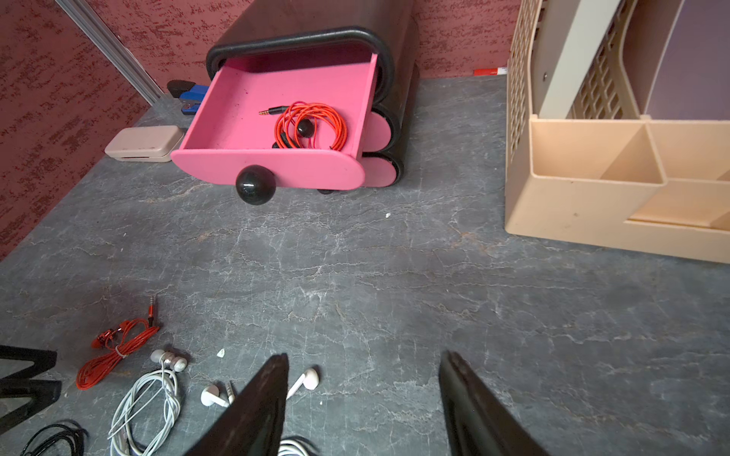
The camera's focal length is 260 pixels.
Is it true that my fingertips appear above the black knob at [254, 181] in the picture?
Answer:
no
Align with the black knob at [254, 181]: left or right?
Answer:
left
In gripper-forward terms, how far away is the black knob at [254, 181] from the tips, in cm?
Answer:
12.8
